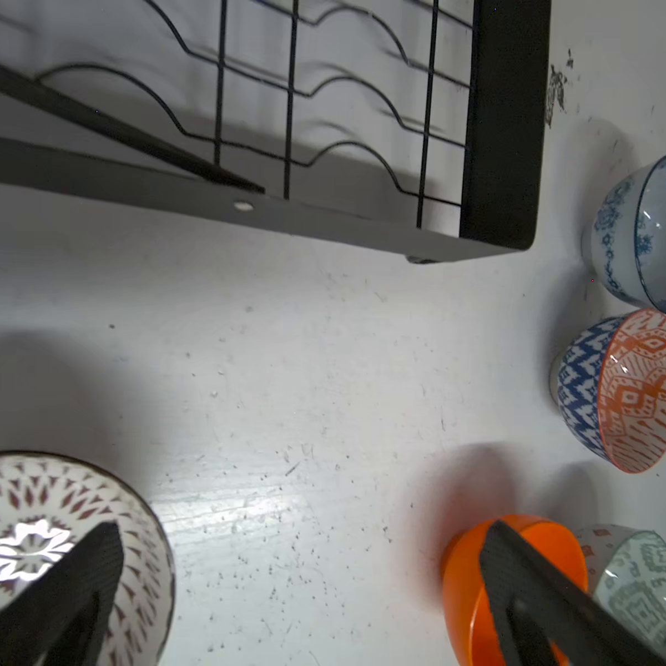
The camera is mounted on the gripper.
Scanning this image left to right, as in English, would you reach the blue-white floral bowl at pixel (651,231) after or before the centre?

after

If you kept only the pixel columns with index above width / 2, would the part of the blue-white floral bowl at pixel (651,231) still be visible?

yes

